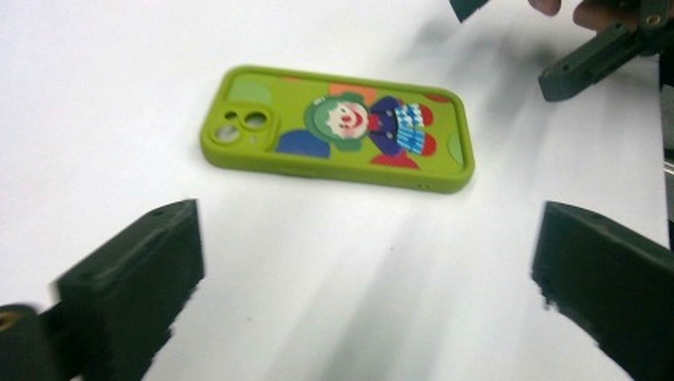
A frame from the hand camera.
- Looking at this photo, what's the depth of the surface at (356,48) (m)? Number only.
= 0.263
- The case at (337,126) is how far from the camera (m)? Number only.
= 0.199
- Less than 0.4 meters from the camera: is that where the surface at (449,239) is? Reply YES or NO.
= YES
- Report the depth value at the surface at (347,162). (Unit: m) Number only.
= 0.185
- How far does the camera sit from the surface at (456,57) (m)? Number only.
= 0.267
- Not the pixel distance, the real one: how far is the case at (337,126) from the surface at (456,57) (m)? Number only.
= 0.132
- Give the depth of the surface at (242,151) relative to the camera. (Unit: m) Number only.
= 0.181
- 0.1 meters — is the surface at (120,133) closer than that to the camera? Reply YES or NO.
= NO
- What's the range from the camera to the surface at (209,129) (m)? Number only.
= 0.188
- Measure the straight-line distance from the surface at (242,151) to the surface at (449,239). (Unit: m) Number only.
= 0.116
